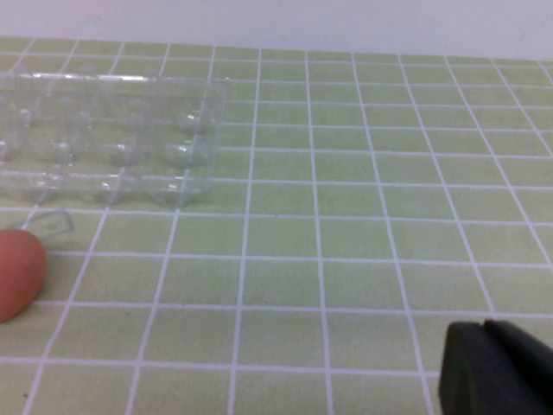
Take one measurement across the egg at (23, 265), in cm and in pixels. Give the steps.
Actual size ~ 4.1 cm
Edge pixels: (23, 231), (23, 309)
Size in pixels = 309 - 231 = 78 px
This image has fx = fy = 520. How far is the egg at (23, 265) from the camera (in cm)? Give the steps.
Depth = focal length * actual size / size in pixels = 520 * 4.1 / 78 = 27.3 cm
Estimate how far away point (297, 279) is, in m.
0.31
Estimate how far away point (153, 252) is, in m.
0.32
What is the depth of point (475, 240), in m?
0.34
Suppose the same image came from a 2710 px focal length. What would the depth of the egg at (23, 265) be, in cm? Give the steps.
Depth = focal length * actual size / size in pixels = 2710 * 4.1 / 78 = 142.4 cm
